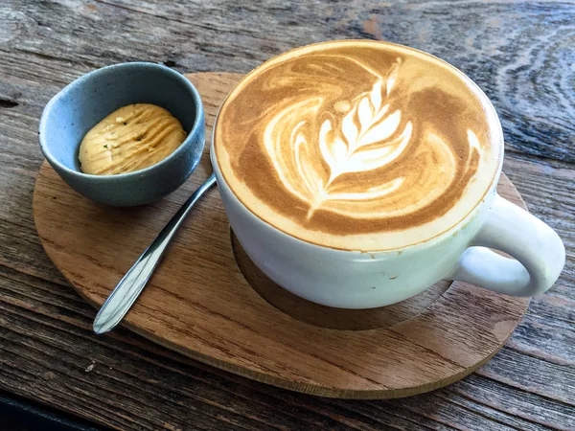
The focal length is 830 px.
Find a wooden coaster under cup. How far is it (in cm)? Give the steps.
Position in the image: (260, 306)
Endpoints: (34, 215), (486, 360)
Apparent span = √((486 - 34)² + (360 - 215)²) = 475 px
Actual span ≈ 19.6 cm
Distance from the camera = focal length × actual span / apparent span = 830 × 19.6 / 475 = 34.2 cm
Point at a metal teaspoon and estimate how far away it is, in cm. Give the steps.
Position in the image: (143, 267)
Endpoints: (97, 332), (212, 173)
Apparent span = √((212 - 97)² + (332 - 173)²) = 196 px
Actual span ≈ 8.2 cm
Distance from the camera = focal length × actual span / apparent span = 830 × 8.2 / 196 = 34.7 cm
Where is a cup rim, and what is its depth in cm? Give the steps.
Position in the image: (394, 249)
Endpoints: (210, 143), (503, 157)
Apparent span = √((503 - 210)² + (157 - 143)²) = 293 px
Actual span ≈ 10.9 cm
Distance from the camera = focal length × actual span / apparent span = 830 × 10.9 / 293 = 30.9 cm
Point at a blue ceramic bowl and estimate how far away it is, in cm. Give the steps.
Position in the image: (106, 101)
Endpoints: (39, 139), (204, 122)
Apparent span = √((204 - 39)² + (139 - 122)²) = 166 px
Actual span ≈ 7.7 cm
Distance from the camera = focal length × actual span / apparent span = 830 × 7.7 / 166 = 38.5 cm
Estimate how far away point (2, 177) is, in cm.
41.0
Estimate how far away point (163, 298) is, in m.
0.35
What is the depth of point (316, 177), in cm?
31.8
